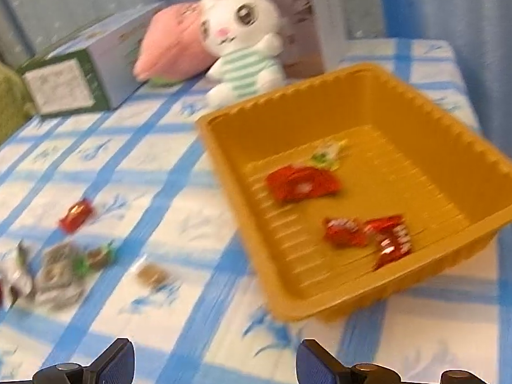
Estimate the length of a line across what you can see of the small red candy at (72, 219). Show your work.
Physical size: about 4.5 cm
Endpoints: (63, 230), (89, 202)
Size in the image = sqrt((89 - 63)^2 + (230 - 202)^2) = 38 px
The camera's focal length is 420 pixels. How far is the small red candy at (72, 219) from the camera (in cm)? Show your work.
Depth = focal length * physical size / size in the image = 420 * 4.5 / 38 = 49.7 cm
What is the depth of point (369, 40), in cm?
64.8
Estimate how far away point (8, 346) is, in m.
0.373
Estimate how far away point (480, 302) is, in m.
0.264
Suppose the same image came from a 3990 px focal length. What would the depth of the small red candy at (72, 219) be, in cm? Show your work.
Depth = focal length * physical size / size in the image = 3990 * 4.5 / 38 = 472.5 cm
